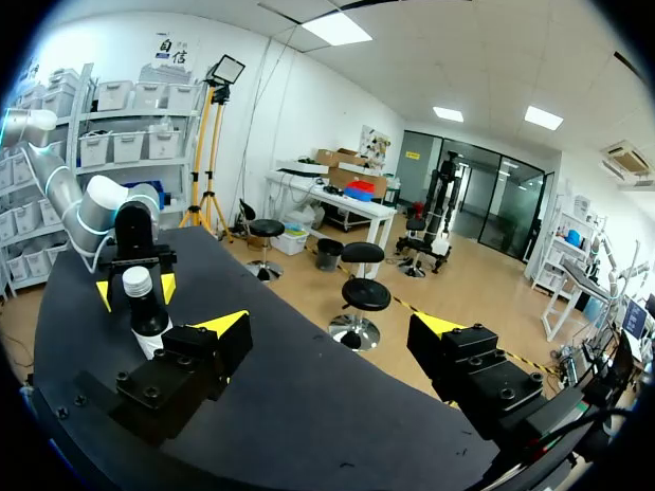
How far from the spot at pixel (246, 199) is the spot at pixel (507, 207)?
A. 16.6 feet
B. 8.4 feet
A
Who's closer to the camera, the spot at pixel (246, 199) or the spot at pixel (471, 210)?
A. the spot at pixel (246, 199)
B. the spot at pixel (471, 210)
A
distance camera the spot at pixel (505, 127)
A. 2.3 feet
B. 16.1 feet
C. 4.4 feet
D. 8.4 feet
D
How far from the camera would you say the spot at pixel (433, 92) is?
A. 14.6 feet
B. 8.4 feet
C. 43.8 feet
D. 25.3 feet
B
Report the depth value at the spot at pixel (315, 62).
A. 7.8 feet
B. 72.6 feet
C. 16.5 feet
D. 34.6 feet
A
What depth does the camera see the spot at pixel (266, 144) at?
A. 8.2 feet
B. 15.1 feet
A
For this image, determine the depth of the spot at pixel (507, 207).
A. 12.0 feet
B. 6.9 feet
A
